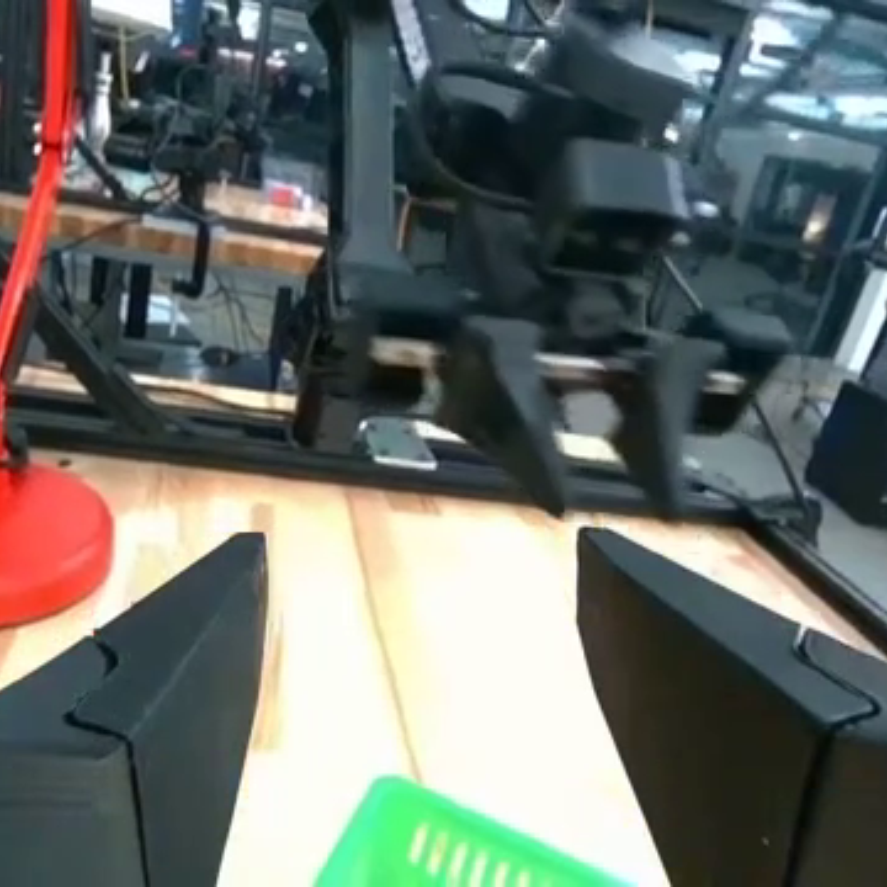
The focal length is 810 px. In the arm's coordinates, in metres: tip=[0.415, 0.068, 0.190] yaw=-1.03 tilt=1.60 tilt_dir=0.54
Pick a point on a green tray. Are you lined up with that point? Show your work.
Green tray: at (412, 841)
Going straight down, the gripper lands: below the picture
Error right in the picture ≈ 0.029 m
Error up in the picture ≈ 0.112 m
Picture right, in the arm's axes = (cos(yaw), sin(yaw)) = (cos(-1.03), sin(-1.03)) = (0.515, -0.857)
Picture up, in the arm's axes = (-sin(yaw), cos(yaw)) = (0.857, 0.515)
Move = error right · picture right + error up · picture up = 0.029 · (0.515, -0.857) + 0.112 · (0.857, 0.515) = (0.111, 0.033) m
New position = tip + move = (0.415, 0.068) + (0.111, 0.033) = (0.526, 0.101) m
Length of the move = √(0.111² + 0.033²) = 0.116 m
Lined up (within 0.02 m)? 0.116 ≥ 0.02, so no
